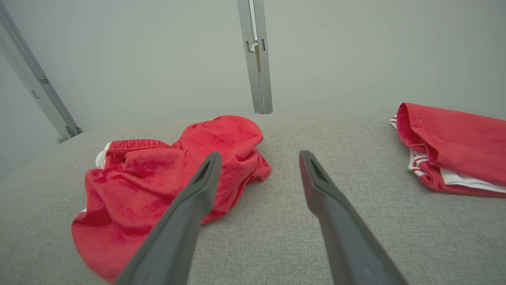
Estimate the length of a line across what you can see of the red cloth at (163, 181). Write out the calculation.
True size ≈ 24.9 cm
Opposite edges: (72, 235), (257, 126)
Apparent size = √((257 − 72)² + (235 − 126)²) = 215 px
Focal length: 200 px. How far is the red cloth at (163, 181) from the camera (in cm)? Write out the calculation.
Depth = focal length × true size / apparent size = 200 × 24.9 / 215 = 23.2 cm
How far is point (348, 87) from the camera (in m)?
0.67
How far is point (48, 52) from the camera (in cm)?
81.3
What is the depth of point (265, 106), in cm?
77.3
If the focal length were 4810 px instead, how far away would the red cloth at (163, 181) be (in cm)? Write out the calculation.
Depth = focal length × true size / apparent size = 4810 × 24.9 / 215 = 557.1 cm
